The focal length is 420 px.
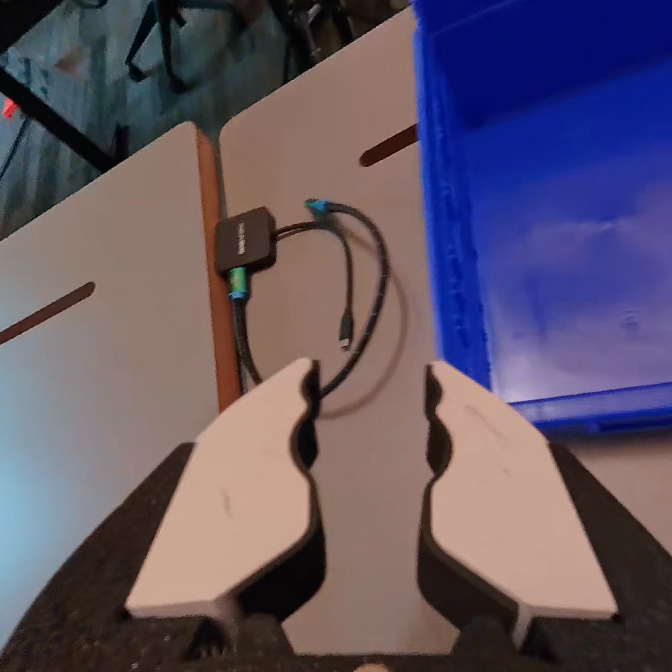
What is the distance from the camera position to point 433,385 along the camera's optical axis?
11.9 cm

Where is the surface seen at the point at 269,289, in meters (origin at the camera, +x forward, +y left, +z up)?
(0.422, 0.058, 0.038)

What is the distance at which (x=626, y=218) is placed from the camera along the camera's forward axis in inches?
11.43

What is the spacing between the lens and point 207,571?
64mm

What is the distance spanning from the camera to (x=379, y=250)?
1.180 feet

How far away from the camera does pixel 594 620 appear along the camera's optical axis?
5.1 centimetres

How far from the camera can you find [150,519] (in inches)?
2.93

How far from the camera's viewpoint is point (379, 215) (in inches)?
15.66

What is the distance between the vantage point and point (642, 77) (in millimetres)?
330

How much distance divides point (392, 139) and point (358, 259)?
0.127 metres

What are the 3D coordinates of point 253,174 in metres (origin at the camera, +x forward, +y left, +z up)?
(0.503, 0.082, 0.166)

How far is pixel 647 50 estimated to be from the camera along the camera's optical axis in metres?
0.328

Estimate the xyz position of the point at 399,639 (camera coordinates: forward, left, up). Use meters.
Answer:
(0.241, -0.042, -0.195)
